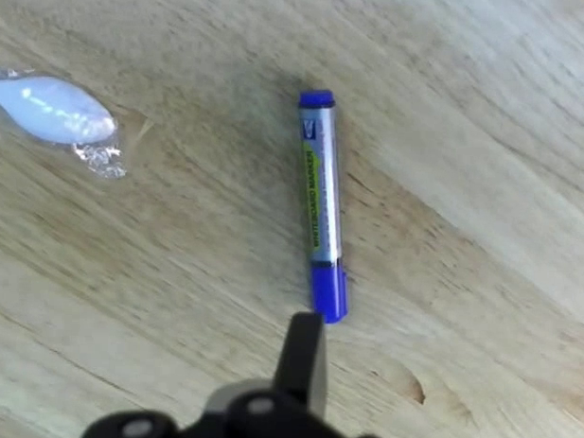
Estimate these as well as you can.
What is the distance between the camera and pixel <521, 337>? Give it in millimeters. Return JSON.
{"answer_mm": 403}
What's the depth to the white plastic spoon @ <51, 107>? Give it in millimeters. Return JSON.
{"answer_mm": 368}
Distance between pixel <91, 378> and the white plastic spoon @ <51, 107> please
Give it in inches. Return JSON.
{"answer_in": 6.4}
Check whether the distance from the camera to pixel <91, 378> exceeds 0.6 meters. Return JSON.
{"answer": false}
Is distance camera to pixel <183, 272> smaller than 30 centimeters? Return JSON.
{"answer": false}
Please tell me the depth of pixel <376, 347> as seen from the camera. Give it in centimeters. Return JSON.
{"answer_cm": 41.0}
